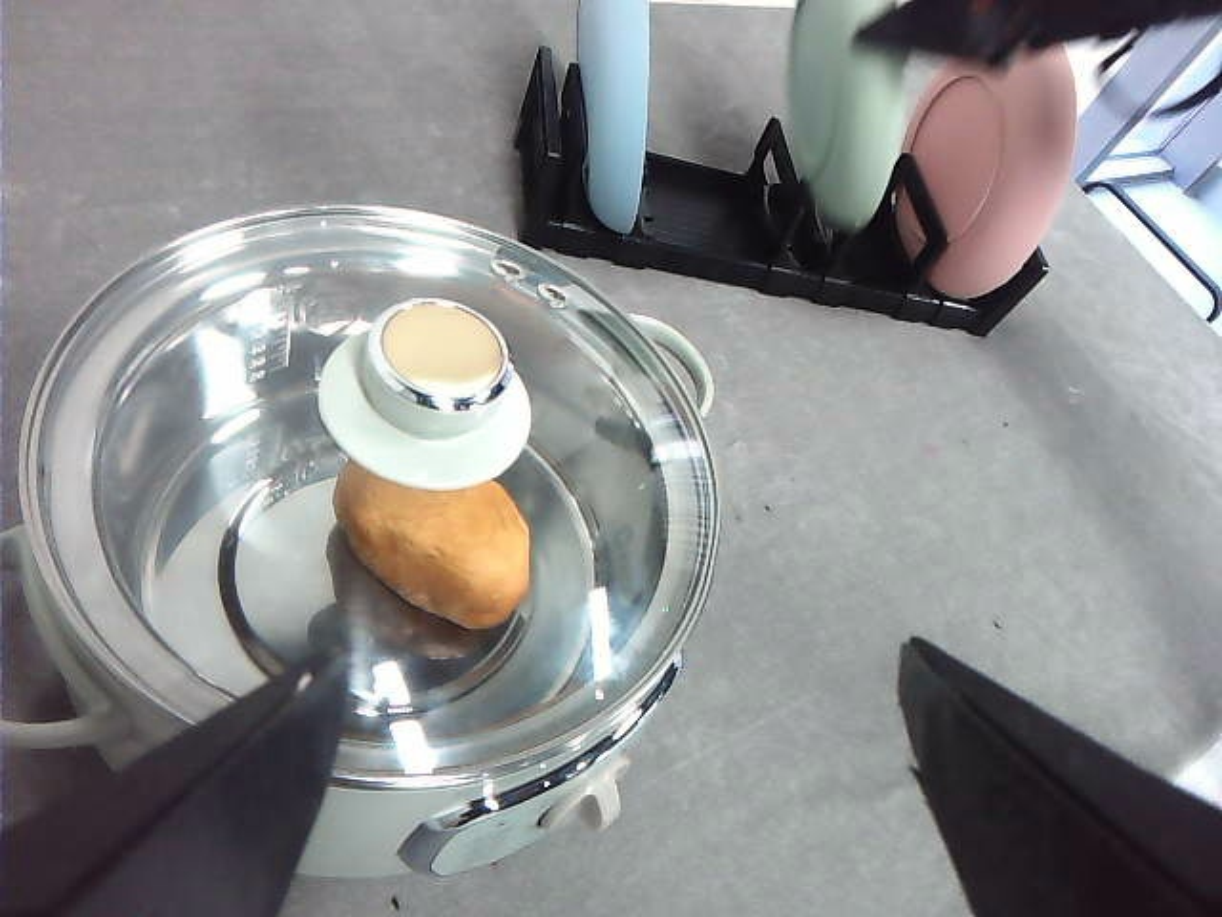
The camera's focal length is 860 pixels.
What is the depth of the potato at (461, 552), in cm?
35.3
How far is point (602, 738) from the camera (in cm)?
30.2
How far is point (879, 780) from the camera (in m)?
0.473
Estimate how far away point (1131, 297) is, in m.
0.881
